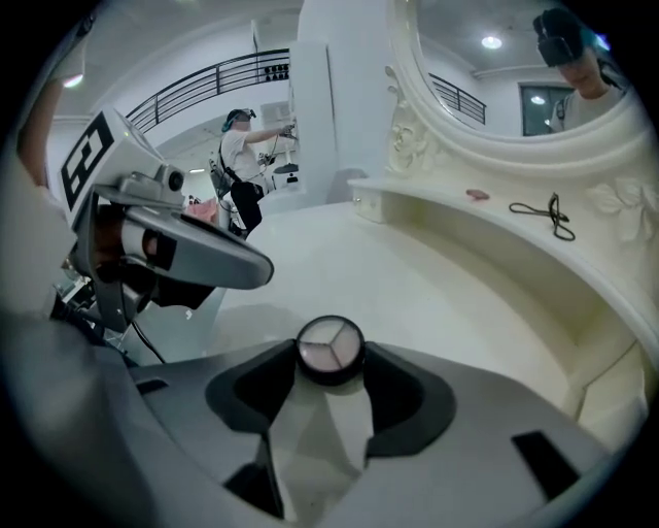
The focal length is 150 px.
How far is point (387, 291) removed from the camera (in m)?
0.163

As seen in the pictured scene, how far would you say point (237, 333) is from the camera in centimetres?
13.4

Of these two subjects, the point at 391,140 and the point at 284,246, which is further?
the point at 391,140

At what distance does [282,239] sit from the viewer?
32.4 cm

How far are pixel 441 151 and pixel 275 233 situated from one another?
0.404 meters

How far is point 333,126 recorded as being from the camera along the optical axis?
829mm

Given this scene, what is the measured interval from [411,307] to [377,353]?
8.1 cm

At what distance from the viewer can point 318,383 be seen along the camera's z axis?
0.088 metres

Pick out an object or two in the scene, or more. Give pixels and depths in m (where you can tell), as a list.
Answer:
- person [242, 155]
- compact [331, 347]: 0.096 m

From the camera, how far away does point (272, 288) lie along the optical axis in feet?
0.622

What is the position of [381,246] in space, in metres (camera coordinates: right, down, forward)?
(0.081, -0.031, 0.249)

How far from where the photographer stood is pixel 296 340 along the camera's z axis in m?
0.100

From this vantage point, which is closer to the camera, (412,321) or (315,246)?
(412,321)

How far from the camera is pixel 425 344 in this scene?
4.16 inches

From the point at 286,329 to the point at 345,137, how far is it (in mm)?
1011

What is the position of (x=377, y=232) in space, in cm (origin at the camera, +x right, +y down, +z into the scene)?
(9.0, -6.7, 30.1)

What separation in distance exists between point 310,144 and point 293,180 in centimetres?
138.8

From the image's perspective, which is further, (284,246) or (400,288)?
(284,246)
